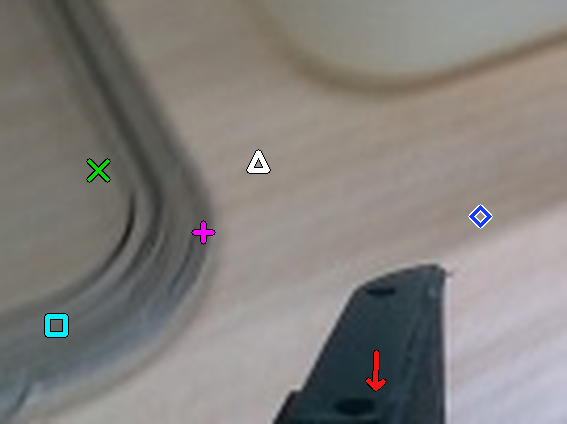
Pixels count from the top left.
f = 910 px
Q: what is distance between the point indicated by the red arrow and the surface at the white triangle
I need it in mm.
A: approx. 103 mm
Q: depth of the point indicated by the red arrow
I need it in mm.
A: approx. 76 mm
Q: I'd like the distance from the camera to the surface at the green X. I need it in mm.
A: approx. 176 mm
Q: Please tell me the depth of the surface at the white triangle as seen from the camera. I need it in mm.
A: approx. 176 mm
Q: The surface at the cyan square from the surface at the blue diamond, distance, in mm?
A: approx. 71 mm
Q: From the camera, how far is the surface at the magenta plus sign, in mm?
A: approx. 164 mm
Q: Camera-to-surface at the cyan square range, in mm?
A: approx. 151 mm
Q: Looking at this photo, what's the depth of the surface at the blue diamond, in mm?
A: approx. 160 mm
